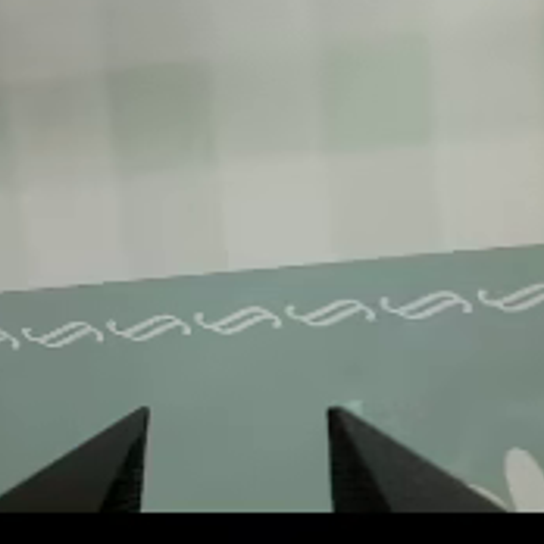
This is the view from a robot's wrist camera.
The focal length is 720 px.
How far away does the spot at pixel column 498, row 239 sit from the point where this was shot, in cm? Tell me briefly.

Maybe 27.6 centimeters.

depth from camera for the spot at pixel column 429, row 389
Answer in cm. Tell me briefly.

It's about 28.3 centimeters away.

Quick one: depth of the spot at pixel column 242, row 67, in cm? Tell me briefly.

Approximately 27.6 centimeters.

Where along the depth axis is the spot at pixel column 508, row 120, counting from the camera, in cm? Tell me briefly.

The depth is 27.3 centimeters.

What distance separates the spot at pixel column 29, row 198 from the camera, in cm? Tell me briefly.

Somewhere near 28.8 centimeters.

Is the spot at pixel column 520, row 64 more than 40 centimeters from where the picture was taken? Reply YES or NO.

NO

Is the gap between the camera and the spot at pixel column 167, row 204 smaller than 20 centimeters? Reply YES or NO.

NO

